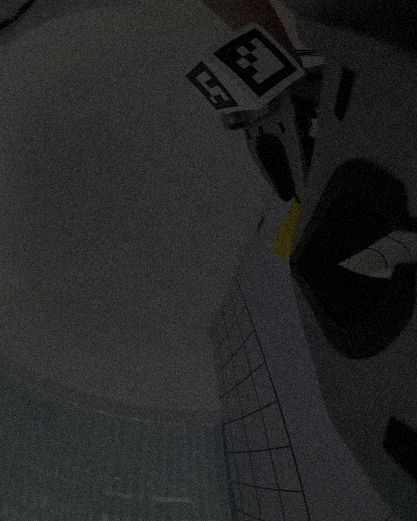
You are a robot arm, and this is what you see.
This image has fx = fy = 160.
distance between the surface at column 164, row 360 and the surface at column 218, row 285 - 0.263 m
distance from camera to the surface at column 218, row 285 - 0.472 m
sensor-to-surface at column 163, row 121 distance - 0.280 m
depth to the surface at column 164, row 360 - 0.400 m
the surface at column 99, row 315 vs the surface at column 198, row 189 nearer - the surface at column 198, row 189
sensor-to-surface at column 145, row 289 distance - 0.461 m
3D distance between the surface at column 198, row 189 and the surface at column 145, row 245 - 0.190 m
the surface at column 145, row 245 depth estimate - 0.401 m
